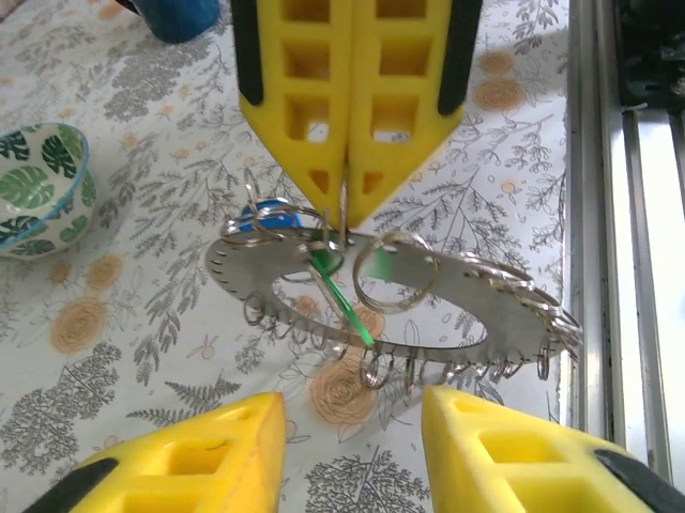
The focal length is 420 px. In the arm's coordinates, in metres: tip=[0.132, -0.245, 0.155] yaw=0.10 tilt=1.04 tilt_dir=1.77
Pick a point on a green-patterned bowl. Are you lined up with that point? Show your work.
Green-patterned bowl: at (48, 192)
Where the gripper would land, going straight down: (400, 475)
Gap right in the picture ≈ -0.276 m
Gap up in the picture ≈ 0.215 m
Picture right, in the arm's axes = (cos(yaw), sin(yaw)) = (cos(0.10), sin(0.10)) = (0.995, 0.100)
Picture up, in the arm's axes = (-sin(yaw), cos(yaw)) = (-0.100, 0.995)
Move = gap right × picture right + gap up × picture up = -0.276 × (0.995, 0.100) + 0.215 × (-0.100, 0.995) = (-0.296, 0.186) m
Goal = tip + move = (0.132, -0.245) + (-0.296, 0.186) = (-0.164, -0.059) m
Distance to move = √((-0.296)² + 0.186²) = 0.350 m
Lined up (within 0.02 m)? 0.350 ≥ 0.02, so no
